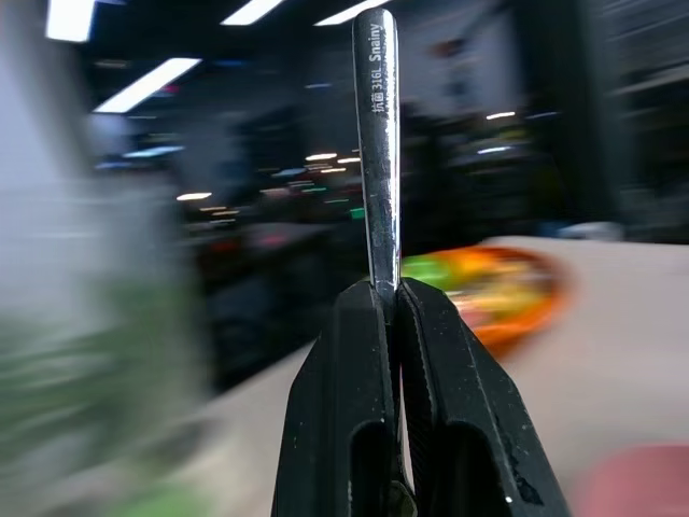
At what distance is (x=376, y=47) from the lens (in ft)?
0.34

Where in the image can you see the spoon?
(377, 151)

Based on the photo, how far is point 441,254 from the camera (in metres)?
0.61

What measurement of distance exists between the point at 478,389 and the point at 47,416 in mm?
305

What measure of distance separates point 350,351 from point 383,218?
0.04m

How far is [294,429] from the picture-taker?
6.1 centimetres

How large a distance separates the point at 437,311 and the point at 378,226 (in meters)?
0.03

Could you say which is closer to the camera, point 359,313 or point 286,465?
point 286,465

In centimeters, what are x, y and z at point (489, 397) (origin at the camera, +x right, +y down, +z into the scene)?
(2.1, 2.0, 6.3)

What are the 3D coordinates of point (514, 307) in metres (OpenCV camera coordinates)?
(0.183, 0.051, 0.456)

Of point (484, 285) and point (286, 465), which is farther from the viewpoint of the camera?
point (484, 285)

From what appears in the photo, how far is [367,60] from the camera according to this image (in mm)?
104

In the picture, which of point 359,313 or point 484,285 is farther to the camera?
point 484,285

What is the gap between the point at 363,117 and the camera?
104 mm

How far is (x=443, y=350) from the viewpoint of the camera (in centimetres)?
6.9

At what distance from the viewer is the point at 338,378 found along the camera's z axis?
0.06 metres

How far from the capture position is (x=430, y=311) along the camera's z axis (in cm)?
8.0

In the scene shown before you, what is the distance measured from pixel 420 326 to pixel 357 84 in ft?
0.21
